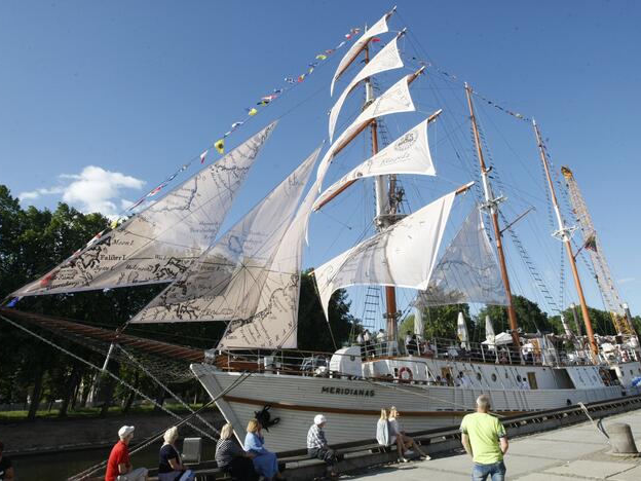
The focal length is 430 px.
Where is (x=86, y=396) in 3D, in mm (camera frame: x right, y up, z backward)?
(-25368, -16907, -46852)

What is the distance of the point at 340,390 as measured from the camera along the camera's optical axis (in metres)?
13.8

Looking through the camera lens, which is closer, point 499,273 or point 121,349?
point 121,349

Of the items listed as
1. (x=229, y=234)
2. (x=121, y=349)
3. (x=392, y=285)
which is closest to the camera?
(x=121, y=349)

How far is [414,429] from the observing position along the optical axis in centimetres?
1516

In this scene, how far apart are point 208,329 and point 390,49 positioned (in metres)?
25.1

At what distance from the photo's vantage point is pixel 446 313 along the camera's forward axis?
200 ft

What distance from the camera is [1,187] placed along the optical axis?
26427 mm

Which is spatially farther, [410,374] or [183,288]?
[410,374]

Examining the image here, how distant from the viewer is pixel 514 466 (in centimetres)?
801

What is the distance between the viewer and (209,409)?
36.7 meters

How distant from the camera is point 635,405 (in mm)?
19219

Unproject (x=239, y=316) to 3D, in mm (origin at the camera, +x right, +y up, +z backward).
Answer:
(-2691, -2525, -14317)

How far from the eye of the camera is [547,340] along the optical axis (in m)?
24.4

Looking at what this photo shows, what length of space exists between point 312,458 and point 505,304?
2086cm

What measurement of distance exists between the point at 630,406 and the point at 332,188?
1857 centimetres

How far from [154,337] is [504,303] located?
23.5 metres

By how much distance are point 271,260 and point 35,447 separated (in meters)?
19.3

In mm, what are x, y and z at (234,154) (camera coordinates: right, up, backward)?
(-3127, 3134, -15639)

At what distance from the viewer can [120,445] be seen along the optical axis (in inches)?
259

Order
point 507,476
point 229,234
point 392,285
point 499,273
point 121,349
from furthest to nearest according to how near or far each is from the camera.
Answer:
point 499,273, point 392,285, point 229,234, point 121,349, point 507,476

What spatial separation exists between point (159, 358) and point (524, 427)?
11.2m

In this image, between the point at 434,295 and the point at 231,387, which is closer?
the point at 231,387
